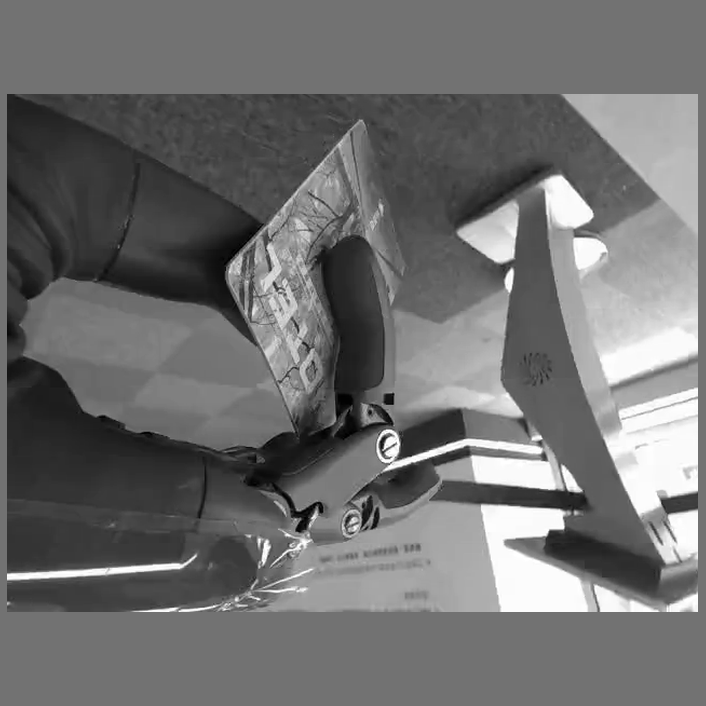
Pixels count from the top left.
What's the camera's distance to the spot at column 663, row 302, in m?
Approx. 2.14 m
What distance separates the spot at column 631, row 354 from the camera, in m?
Approx. 2.71 m
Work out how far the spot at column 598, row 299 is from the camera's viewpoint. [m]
Approx. 2.04 m
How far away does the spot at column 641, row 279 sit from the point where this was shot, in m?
Approx. 1.91 m
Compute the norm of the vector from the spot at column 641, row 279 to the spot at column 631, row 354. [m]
Approx. 0.97 m
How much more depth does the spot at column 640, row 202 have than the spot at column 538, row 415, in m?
Approx. 0.29 m
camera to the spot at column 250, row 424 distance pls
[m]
Approx. 3.06 m
